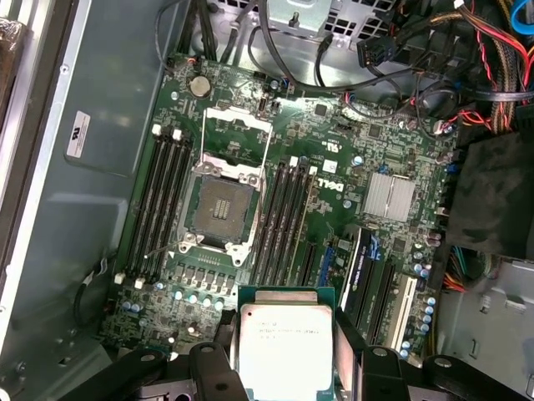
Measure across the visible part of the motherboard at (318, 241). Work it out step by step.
Physical size ~ 30.9 cm
Edge pixels: (132, 197), (435, 269)
Size in pixels = sqrt((435 - 132)**2 + (269 - 197)**2) = 311 px
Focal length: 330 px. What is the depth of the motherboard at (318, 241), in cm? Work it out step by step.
Depth = focal length * physical size / size in pixels = 330 * 30.9 / 311 = 32.8 cm
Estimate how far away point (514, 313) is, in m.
0.25
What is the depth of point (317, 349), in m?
0.14
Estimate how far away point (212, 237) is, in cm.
32.7
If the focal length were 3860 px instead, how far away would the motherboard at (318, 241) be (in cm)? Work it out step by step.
Depth = focal length * physical size / size in pixels = 3860 * 30.9 / 311 = 383.5 cm
